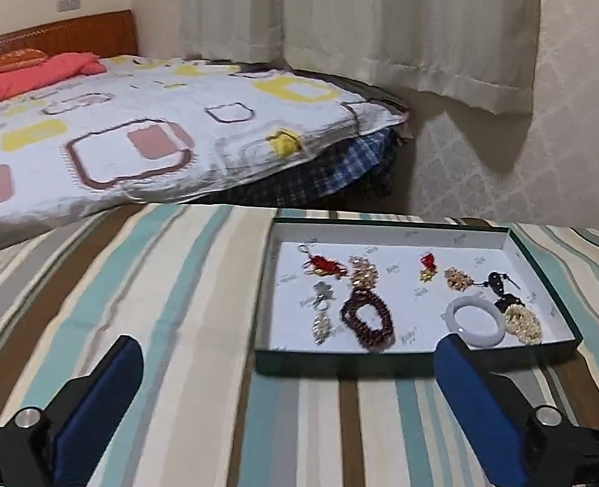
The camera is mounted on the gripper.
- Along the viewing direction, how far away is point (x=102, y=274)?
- about 15.8 inches
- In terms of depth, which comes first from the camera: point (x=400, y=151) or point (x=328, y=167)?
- point (x=328, y=167)
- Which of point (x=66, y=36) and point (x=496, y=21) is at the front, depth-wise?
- point (x=496, y=21)
